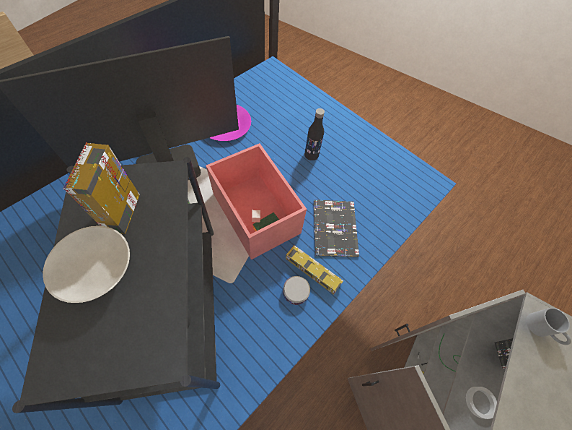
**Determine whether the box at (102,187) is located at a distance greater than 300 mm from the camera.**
yes

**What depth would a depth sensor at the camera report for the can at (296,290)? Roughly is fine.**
993 mm

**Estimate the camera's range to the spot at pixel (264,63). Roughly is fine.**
1572 mm

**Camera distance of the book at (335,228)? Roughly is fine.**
1134 mm

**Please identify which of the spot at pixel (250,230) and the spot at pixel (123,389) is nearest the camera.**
the spot at pixel (123,389)

